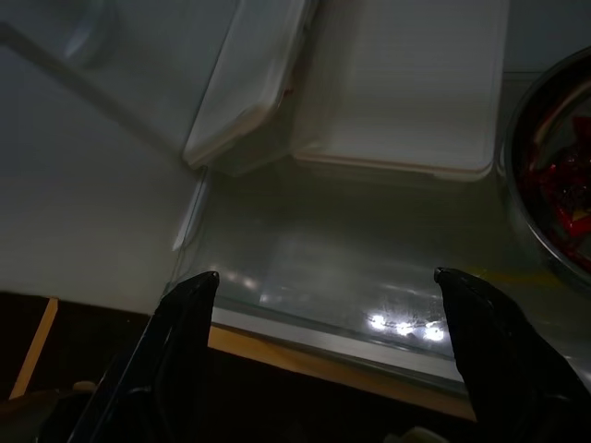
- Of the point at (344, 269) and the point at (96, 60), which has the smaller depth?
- That's the point at (96, 60).
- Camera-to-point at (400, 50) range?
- That's 0.339m.
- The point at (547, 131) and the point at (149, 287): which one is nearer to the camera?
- Going with the point at (547, 131).
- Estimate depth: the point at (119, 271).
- 0.315m, roughly.
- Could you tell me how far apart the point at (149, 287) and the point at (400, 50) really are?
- Looks like 0.317m.
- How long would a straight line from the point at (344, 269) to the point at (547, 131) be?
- Close to 0.226m.
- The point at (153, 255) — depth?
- Close to 0.345m.
